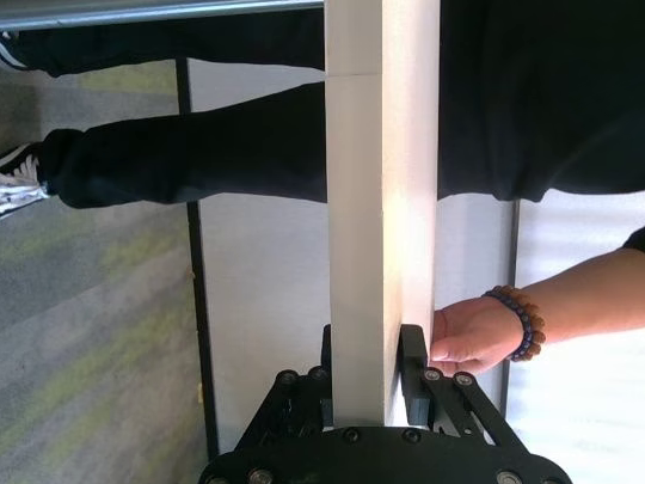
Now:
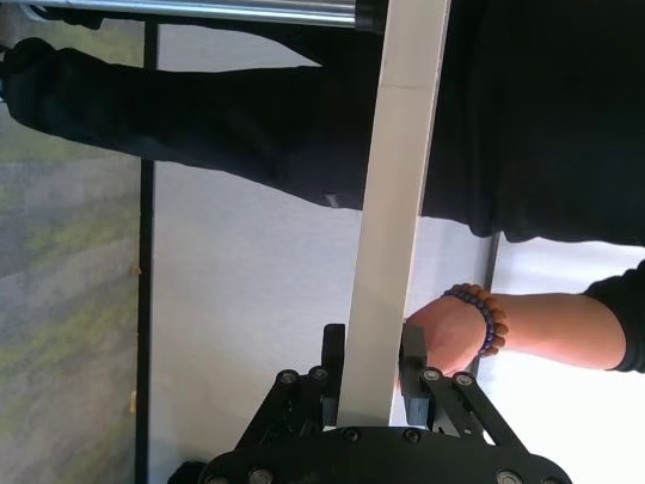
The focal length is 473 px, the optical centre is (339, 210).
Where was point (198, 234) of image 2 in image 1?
[242, 237]
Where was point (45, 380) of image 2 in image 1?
[128, 377]
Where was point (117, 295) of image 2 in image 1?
[177, 299]
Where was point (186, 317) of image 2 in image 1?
[239, 312]
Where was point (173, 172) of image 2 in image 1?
hidden
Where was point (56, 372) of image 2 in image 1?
[135, 369]
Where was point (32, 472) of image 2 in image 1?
[126, 456]
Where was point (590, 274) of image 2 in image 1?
[607, 236]
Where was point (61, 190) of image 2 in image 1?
[122, 210]
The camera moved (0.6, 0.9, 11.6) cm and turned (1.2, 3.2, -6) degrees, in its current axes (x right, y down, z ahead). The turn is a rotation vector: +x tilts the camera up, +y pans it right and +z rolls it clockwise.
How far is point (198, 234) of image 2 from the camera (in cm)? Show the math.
Match in image 1: (242, 237)
Lens distortion: small
Without the rotation = (242, 237) rotated by (-1.2, -3.2, 6) degrees = (211, 236)
Parallax in x = 211 - 198 = 13 px
Pixels from centre = 211 - 339 = -128 px
Depth = (focal length * move right - pixels from centre * move ahead) / parallax = (473 * 0.6 - (-128) * 11.6) / 13 = (283.8 - (-1484.8)) / 13 = 1768.6 / 13 = 136.0 cm
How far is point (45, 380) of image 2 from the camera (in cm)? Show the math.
Match in image 1: (128, 377)
Lens distortion: small
Without the rotation = (128, 377) rotated by (-1.2, -3.2, 6) degrees = (76, 368)
Parallax in x = 76 - 45 = 31 px
Pixels from centre = 76 - 339 = -263 px
Depth = (focal length * move right - pixels from centre * move ahead) / parallax = (473 * 0.6 - (-263) * 11.6) / 31 = (283.8 - (-3050.8)) / 31 = 3334.6 / 31 = 107.6 cm
